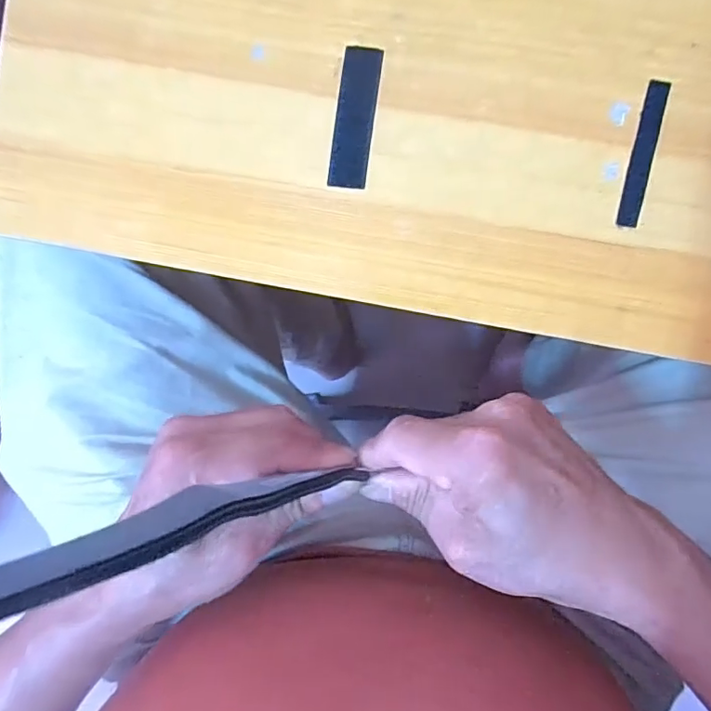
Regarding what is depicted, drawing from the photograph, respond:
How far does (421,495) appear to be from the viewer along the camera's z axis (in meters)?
0.25

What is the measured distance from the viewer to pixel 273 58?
0.27 meters

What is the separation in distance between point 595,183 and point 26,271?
0.33m

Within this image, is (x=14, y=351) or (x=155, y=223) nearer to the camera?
(x=155, y=223)

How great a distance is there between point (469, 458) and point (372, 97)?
0.18 m

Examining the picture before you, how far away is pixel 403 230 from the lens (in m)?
0.27

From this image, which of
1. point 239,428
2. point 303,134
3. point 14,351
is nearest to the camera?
point 239,428

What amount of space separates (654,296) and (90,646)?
0.32 m

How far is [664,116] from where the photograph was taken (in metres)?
0.26

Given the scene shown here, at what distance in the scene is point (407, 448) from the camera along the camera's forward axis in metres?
0.23

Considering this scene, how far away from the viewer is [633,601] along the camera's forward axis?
0.689ft

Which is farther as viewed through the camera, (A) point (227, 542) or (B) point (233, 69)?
(B) point (233, 69)

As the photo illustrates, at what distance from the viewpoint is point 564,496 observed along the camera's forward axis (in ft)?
0.69

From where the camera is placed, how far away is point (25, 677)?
24.9cm

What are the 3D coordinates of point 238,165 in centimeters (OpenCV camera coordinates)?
(-6.0, -9.7, 27.1)

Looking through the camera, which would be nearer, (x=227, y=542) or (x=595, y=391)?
(x=227, y=542)

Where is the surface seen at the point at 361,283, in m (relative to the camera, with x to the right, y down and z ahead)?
(0.003, -0.037, 0.270)

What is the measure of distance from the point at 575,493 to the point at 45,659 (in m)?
0.25

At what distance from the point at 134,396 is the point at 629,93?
0.33m

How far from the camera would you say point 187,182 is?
273mm

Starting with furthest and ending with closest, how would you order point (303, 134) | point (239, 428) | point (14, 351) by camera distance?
point (14, 351), point (303, 134), point (239, 428)

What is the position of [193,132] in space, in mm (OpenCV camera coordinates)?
(-83, -115, 272)

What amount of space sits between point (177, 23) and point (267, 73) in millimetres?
53
